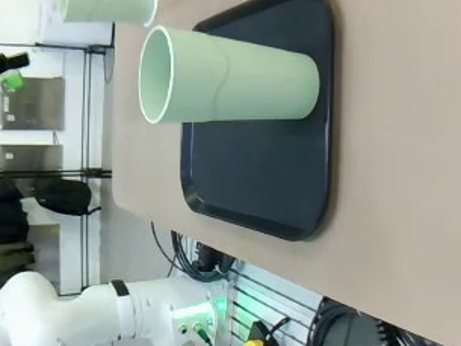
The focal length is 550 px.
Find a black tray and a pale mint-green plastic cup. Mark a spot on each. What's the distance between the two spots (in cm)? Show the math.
Black tray: at (253, 174), depth ≈ 63.8 cm
Pale mint-green plastic cup: at (198, 77), depth ≈ 45.1 cm
Offset in the image plane ≈ 9.2 cm
Depth offset = 63.8 - 45.1 = 18.7 cm
Total distance = √(offset in the image plane² + depth offset²) = √(9.2² + 18.7²) = 20.8 cm
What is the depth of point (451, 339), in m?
0.375
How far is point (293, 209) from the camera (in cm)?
56.2
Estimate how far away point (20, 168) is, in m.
4.168
